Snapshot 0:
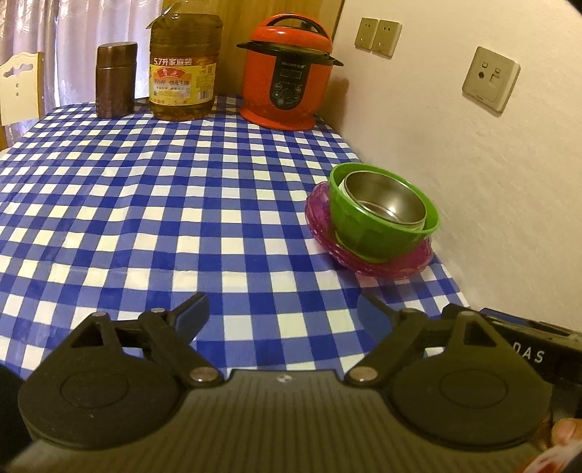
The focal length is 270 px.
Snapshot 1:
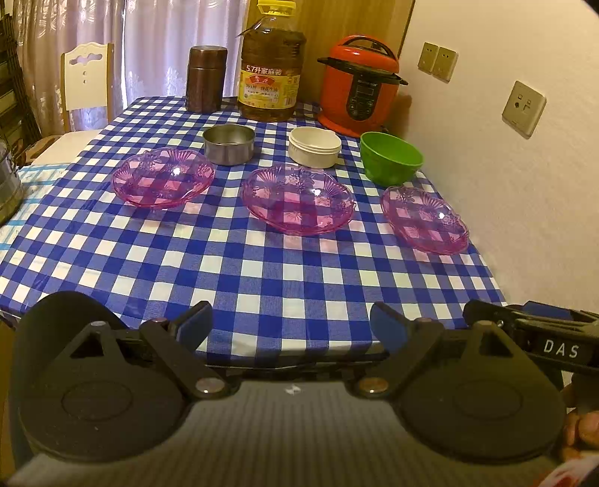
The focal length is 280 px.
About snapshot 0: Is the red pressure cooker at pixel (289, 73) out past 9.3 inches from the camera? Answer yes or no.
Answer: yes
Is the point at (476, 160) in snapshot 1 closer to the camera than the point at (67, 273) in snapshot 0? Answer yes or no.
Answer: no
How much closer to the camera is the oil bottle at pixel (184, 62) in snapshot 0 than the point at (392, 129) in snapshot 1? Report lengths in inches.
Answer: 14.4 inches
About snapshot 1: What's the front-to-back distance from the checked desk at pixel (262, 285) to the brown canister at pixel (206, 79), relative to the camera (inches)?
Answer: 12.6 inches
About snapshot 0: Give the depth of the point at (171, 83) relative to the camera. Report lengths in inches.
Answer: 20.0 inches
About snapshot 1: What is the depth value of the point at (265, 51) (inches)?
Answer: 23.4 inches
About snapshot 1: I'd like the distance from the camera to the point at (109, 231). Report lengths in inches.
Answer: 14.5 inches
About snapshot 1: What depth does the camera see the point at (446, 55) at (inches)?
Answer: 20.9 inches
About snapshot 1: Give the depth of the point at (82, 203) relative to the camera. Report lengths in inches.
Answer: 15.6 inches
